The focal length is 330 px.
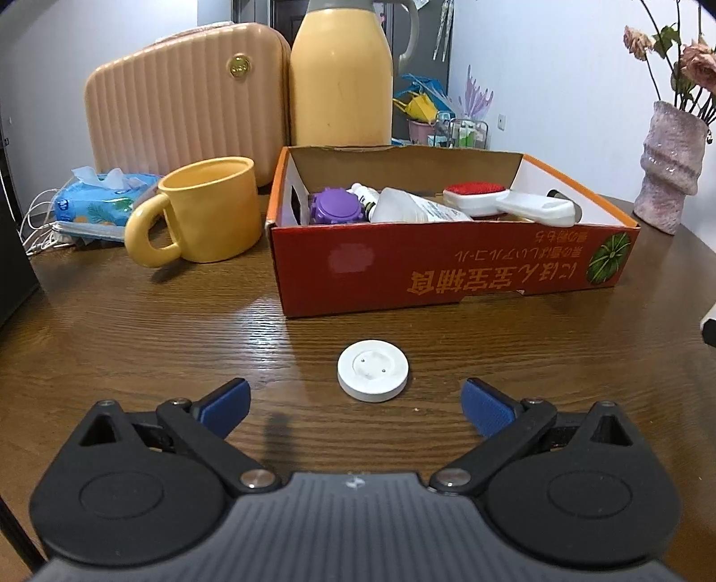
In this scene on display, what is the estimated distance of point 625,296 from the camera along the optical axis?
262 mm

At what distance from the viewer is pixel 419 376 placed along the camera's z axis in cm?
19.6

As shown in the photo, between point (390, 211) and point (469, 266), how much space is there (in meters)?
0.07

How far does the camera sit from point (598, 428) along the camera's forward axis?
7.4 centimetres

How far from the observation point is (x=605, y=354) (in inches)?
8.01

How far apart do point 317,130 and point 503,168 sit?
0.26m

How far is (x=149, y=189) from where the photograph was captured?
33.5 cm

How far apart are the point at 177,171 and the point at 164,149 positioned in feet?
0.42

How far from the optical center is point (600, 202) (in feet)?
0.92

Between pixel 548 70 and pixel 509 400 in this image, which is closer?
pixel 509 400

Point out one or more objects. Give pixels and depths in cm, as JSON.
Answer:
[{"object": "blue tissue pack", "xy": [98, 201], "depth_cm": 28.8}, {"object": "red-topped white brush", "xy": [510, 201], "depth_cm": 24.9}, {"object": "white bottle", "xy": [411, 208], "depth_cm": 23.7}, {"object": "red cardboard box", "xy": [447, 264], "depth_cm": 22.1}, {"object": "yellow mug", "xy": [210, 215], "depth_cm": 26.6}, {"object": "pink ribbed case", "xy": [187, 98], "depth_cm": 33.2}]

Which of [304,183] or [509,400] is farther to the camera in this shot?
[304,183]

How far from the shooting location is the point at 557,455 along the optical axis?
6.0cm

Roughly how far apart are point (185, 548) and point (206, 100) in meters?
0.45

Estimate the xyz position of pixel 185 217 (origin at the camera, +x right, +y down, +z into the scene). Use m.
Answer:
(-0.151, -0.072, 0.261)

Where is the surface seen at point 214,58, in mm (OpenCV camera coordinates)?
(-174, -294, 304)

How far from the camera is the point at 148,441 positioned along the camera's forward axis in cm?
8.2

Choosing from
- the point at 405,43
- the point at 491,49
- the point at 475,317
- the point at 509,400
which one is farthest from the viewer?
the point at 405,43
